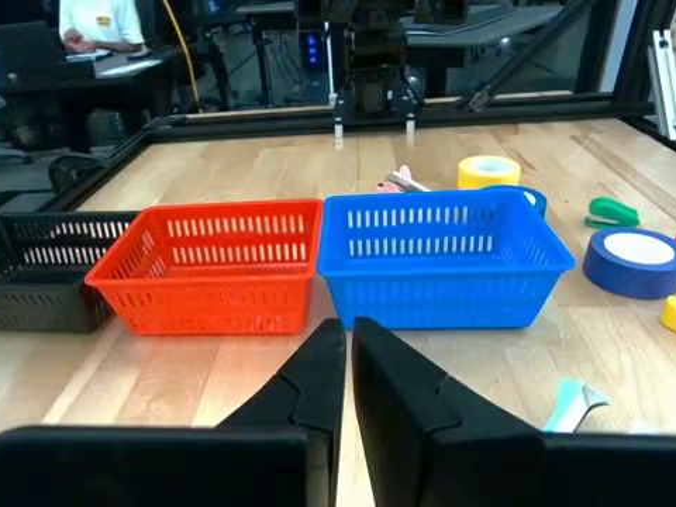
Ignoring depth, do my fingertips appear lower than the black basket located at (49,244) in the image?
Yes.
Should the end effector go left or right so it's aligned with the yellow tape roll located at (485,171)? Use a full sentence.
To bring the tool in line with the yellow tape roll located at (485,171), nudge it right.
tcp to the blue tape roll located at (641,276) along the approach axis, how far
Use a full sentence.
Ignoring sideways offset, the blue tape roll located at (641,276) is ahead of the fingertips along the approach axis by 19.8 cm.
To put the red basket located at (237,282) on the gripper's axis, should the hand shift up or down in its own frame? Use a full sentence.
In the end effector's frame, the vertical direction toward the red basket located at (237,282) is down.
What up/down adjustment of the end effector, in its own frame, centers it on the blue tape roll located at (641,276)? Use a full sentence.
The gripper's vertical error to the blue tape roll located at (641,276), expressed in its own frame, is 6.5 cm down.
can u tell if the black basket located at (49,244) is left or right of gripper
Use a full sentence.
The side of the gripper that the black basket located at (49,244) is on is the left.
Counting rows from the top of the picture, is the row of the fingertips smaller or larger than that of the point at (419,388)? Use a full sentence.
The row number is smaller for the fingertips.
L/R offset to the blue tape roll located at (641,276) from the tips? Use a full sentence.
The TCP must translate sideways to align with the blue tape roll located at (641,276), by 22.7 cm right.
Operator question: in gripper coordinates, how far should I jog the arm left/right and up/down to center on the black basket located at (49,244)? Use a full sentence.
Aligning the claw with the black basket located at (49,244) in the tool frame takes 24.3 cm left and 7.4 cm down.
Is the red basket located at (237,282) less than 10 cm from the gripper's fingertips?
No.
